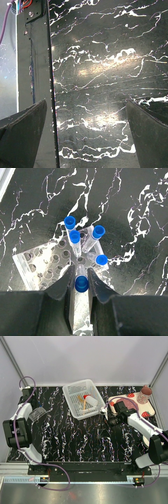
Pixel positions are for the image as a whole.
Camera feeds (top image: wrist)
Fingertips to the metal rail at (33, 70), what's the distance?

Approximately 11 in.

